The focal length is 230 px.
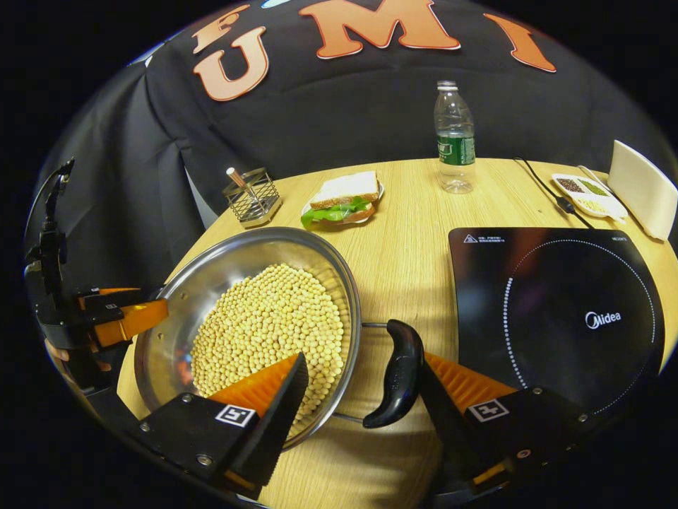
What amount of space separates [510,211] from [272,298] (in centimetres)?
33.9

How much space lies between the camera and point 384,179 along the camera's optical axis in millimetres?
403

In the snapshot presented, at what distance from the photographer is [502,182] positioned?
0.308 m

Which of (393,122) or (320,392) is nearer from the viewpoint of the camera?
(320,392)

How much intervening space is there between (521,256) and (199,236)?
0.935 meters

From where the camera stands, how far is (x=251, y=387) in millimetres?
93

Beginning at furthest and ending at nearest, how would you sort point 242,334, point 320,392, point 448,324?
point 242,334 → point 448,324 → point 320,392

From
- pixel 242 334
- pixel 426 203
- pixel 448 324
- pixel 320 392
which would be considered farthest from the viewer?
pixel 426 203

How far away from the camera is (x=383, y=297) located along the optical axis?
0.713ft

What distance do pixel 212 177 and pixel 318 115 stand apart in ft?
1.342

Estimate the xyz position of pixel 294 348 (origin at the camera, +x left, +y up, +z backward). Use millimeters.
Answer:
(40, -91, -175)

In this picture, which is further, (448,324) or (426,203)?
(426,203)

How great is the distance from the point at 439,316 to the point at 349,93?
58.2cm

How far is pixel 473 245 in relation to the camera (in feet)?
0.560

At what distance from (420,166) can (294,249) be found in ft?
1.162

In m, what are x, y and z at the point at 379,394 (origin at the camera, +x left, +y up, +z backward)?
(-0.031, -0.129, -0.148)

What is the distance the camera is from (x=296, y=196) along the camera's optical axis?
1.466 ft

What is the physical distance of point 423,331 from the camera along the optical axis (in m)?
0.175

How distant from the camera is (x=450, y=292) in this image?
19.5 cm

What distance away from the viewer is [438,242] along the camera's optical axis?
0.248 meters

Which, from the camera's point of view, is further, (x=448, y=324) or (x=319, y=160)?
(x=319, y=160)

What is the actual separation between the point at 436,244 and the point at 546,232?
13.2 centimetres

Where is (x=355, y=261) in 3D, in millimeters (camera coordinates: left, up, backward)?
(-20, -9, -266)
